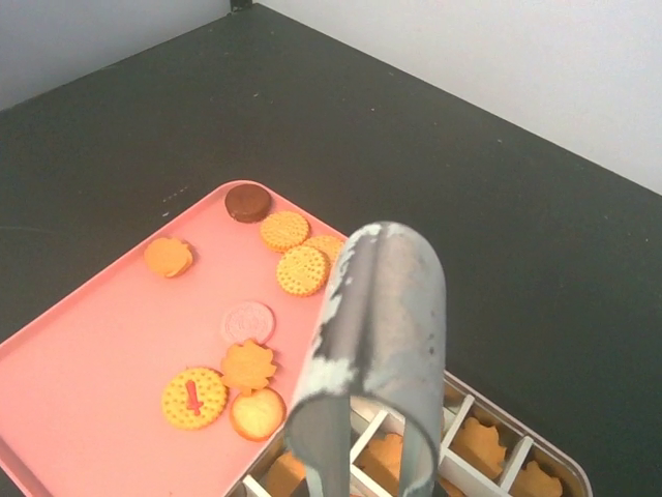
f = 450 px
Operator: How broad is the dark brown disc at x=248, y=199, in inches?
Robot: around 1.8 inches
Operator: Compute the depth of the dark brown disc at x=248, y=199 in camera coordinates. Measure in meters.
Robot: around 0.454 meters
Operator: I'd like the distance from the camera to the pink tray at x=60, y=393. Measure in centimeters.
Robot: around 33.7 centimeters
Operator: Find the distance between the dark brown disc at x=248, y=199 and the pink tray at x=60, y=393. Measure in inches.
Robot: around 9.0 inches
